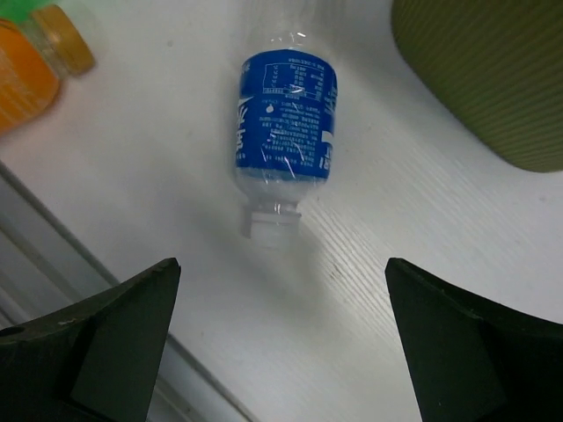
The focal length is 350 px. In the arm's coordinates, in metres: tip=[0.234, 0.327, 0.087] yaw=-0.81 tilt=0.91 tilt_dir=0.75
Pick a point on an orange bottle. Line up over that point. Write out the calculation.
Orange bottle: at (44, 50)
Spot straight below the gripper: (275, 255)
Offset right in the image ≈ -0.142 m
Offset up in the image ≈ 0.128 m
Image right, in the arm's axes = (cos(yaw), sin(yaw)) = (cos(-0.81), sin(-0.81)) = (0.689, -0.724)
Image up, in the arm's axes = (-sin(yaw), cos(yaw)) = (0.724, 0.689)
Move = offset right × image right + offset up × image up = -0.142 × (0.689, -0.724) + 0.128 × (0.724, 0.689) = (-0.005, 0.191) m
New position = tip + move = (0.234, 0.327) + (-0.005, 0.191) = (0.229, 0.518) m
Distance to move = √((-0.005)² + 0.191²) = 0.191 m
Lined up before the move (within 0.02 m)? 0.191 ≥ 0.02, so no
